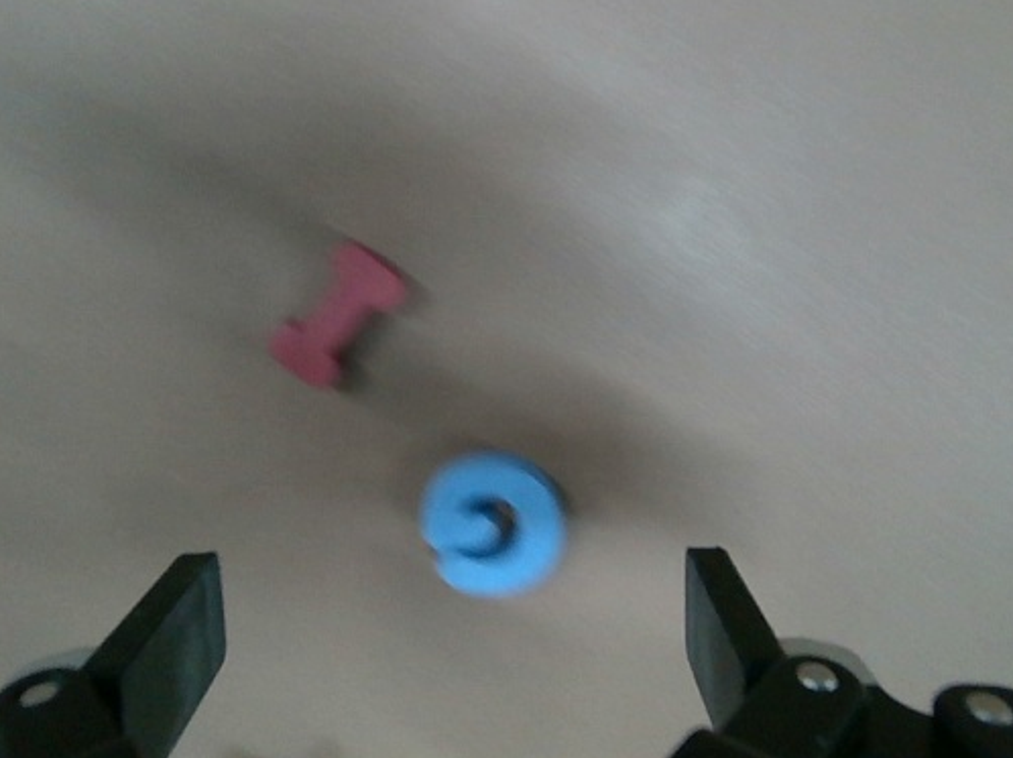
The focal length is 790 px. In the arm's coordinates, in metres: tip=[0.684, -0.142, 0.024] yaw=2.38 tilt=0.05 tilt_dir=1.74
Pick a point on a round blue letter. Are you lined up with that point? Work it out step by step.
Round blue letter: at (493, 525)
Spot straight below the gripper: (456, 516)
Offset right in the image: about 0.009 m
Offset up in the image: about -0.002 m
Image right, in the arm's axes = (cos(yaw), sin(yaw)) = (cos(2.38), sin(2.38)) = (-0.724, 0.690)
Image up, in the arm's axes = (-sin(yaw), cos(yaw)) = (-0.690, -0.724)
Move = offset right * image right + offset up * image up = 0.009 * (-0.724, 0.690) + (-0.002) * (-0.690, -0.724) = (-0.005, 0.008) m
New position = tip + move = (0.684, -0.142) + (-0.005, 0.008) = (0.679, -0.134) m
Length of the move = sqrt((-0.005)^2 + 0.008^2) = 0.009 m
Lined up (within 0.02 m)? 0.009 < 0.02, so yes
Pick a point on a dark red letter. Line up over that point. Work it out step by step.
Dark red letter: at (340, 316)
Spot straight below the gripper: (456, 516)
Offset right in the image: about -0.024 m
Offset up in the image: about 0.049 m
Image right, in the arm's axes = (cos(yaw), sin(yaw)) = (cos(2.38), sin(2.38)) = (-0.724, 0.690)
Image up, in the arm's axes = (-sin(yaw), cos(yaw)) = (-0.690, -0.724)
Move = offset right * image right + offset up * image up = -0.024 * (-0.724, 0.690) + 0.049 * (-0.690, -0.724) = (-0.016, -0.052) m
New position = tip + move = (0.684, -0.142) + (-0.016, -0.052) = (0.668, -0.194) m
Length of the move = sqrt((-0.016)^2 + (-0.052)^2) = 0.054 m
Lined up to begin with (within 0.02 m)? 0.054 >= 0.02, so no
